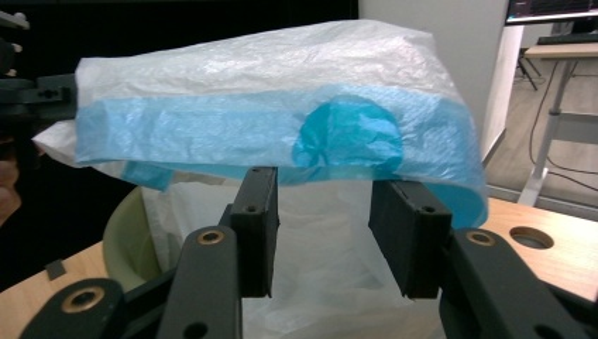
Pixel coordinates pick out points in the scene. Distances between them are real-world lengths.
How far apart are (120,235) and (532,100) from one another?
3725mm

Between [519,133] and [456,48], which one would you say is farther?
[519,133]

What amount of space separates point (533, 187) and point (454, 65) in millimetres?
752

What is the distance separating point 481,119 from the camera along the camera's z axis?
5.401ft

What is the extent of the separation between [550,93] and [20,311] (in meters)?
4.11

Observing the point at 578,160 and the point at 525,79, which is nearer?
the point at 578,160

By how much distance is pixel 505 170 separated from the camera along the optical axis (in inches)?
71.86

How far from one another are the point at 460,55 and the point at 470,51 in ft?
0.16

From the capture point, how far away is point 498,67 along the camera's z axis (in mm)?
1587

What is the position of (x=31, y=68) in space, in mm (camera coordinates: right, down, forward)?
(-782, -298, 895)

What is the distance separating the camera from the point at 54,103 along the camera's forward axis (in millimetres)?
170

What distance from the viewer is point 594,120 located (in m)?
1.44

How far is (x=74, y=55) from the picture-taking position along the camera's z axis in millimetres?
966

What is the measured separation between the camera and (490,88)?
1.57 metres

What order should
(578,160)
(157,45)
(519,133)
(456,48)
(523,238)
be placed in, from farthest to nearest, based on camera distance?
(519,133) > (578,160) > (456,48) > (157,45) > (523,238)

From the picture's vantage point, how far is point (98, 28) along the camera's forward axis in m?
0.99

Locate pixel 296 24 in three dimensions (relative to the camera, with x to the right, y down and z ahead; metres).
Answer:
(-0.003, -0.722, 1.520)
